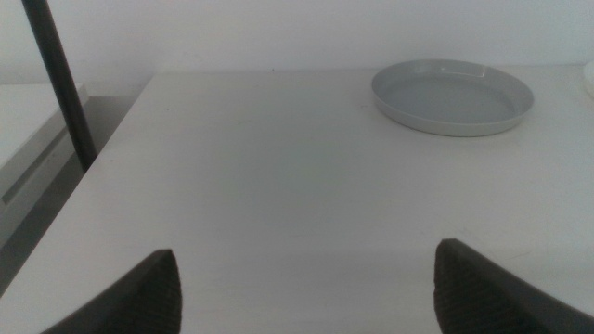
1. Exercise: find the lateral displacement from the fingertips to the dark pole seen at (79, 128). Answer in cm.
left 22.4cm
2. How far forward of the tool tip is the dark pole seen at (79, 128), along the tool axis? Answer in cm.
~31.7cm
